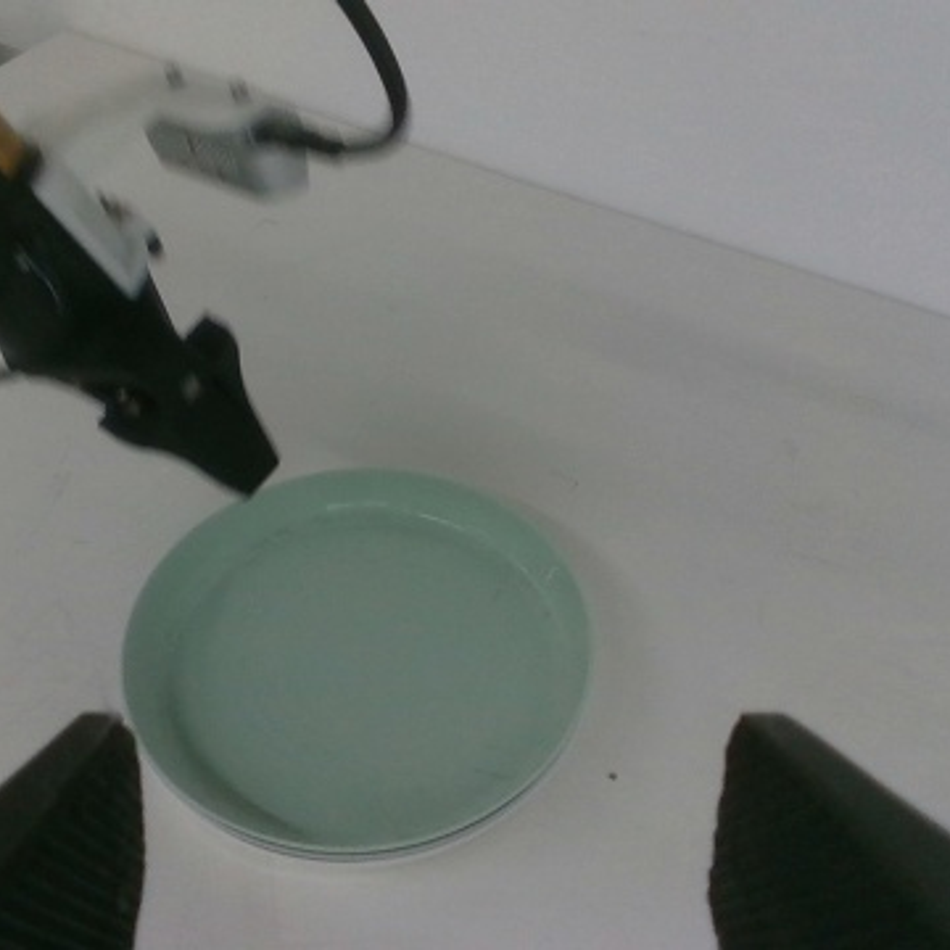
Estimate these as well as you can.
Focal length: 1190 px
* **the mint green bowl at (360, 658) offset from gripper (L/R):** left by 1.2 centimeters
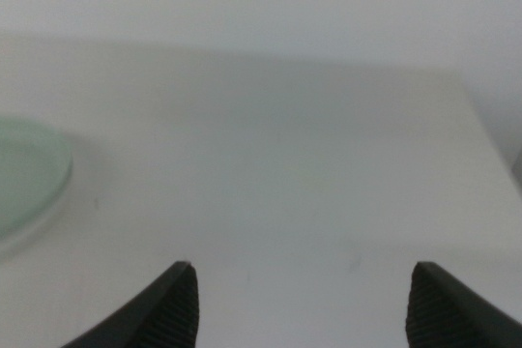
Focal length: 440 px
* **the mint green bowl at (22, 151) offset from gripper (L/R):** left by 23.2 centimeters
